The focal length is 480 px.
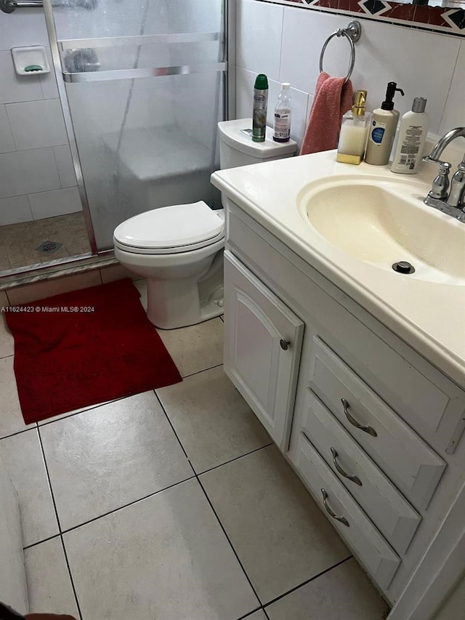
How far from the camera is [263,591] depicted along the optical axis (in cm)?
122

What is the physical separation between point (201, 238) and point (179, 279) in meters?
0.21

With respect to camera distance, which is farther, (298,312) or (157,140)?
(157,140)

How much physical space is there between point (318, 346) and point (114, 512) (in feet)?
2.68

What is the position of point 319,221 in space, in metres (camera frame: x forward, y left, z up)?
(1.15, -0.21, 0.21)

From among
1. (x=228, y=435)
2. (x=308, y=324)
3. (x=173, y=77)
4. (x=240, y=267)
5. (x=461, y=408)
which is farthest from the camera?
(x=173, y=77)

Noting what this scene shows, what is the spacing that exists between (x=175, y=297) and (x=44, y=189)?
4.02 ft

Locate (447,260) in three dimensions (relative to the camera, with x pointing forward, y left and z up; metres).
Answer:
(1.04, -0.47, 0.11)

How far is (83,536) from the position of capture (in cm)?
133

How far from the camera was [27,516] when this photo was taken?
1368mm

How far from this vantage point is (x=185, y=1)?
185 cm

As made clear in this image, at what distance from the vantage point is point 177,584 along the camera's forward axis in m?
1.23

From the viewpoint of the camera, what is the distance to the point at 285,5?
1.61 meters

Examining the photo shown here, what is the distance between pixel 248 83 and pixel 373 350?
1.52 metres

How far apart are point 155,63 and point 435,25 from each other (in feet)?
3.80

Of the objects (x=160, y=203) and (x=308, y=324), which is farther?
(x=160, y=203)

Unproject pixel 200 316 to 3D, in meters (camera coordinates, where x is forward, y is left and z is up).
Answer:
(2.09, 0.14, -0.03)

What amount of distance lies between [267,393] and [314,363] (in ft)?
1.01

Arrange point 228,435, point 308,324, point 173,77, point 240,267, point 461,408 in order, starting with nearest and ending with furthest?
point 461,408, point 308,324, point 240,267, point 228,435, point 173,77

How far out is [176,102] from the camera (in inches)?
80.0

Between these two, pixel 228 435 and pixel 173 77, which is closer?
pixel 228 435

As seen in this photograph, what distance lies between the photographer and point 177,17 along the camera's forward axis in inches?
73.5

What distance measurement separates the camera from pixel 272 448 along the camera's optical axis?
61.3 inches
